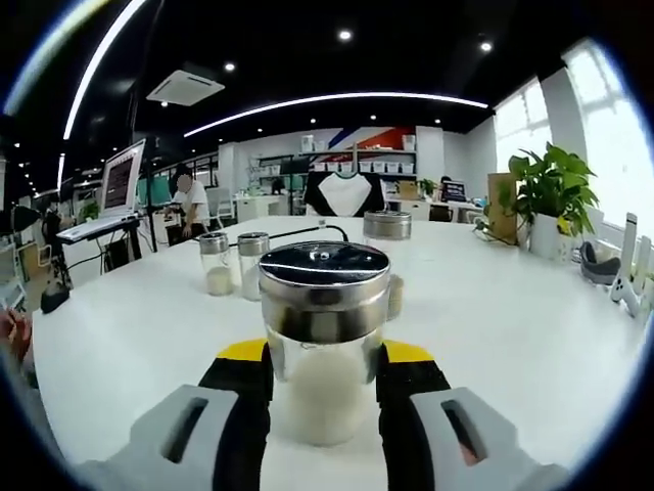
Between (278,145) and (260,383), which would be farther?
(278,145)

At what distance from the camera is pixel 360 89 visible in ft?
10.829

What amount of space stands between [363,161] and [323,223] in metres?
4.865

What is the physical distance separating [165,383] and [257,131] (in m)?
6.486

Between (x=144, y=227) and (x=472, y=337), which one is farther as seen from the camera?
(x=144, y=227)

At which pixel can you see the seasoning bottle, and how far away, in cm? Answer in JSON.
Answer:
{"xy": [323, 342], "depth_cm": 7.1}

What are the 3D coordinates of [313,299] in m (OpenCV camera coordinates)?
(-0.004, 0.018, 0.068)

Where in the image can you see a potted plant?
[553, 199]

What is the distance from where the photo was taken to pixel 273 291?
0.072 meters

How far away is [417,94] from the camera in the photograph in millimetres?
2660

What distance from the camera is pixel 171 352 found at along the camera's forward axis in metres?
0.161

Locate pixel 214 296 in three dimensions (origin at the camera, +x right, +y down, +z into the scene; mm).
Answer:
(-168, 78, 288)

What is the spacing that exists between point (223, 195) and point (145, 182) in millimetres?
1825

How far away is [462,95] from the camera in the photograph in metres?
2.689

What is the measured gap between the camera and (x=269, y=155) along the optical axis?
562.1 cm

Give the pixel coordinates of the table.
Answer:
[532, 337]

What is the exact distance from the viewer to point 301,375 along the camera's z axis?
0.076m

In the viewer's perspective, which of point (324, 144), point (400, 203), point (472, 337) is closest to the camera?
point (472, 337)

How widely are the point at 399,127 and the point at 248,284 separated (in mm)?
5565

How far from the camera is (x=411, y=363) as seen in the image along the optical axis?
0.245 ft
